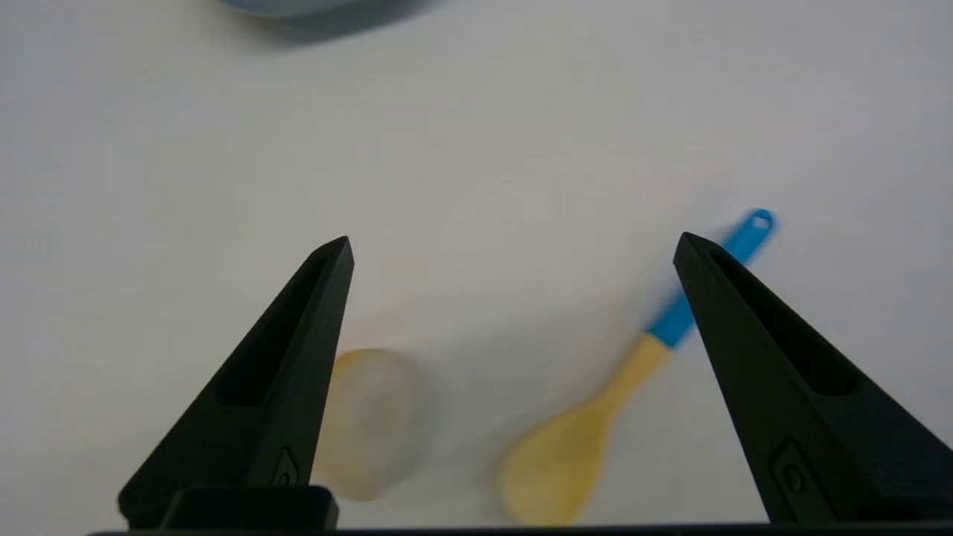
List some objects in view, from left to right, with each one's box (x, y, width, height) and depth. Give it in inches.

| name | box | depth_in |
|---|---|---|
| pale yellow round object | [312, 349, 118, 152] | 7.5 |
| yellow spoon blue handle | [646, 209, 131, 140] | 9.0 |

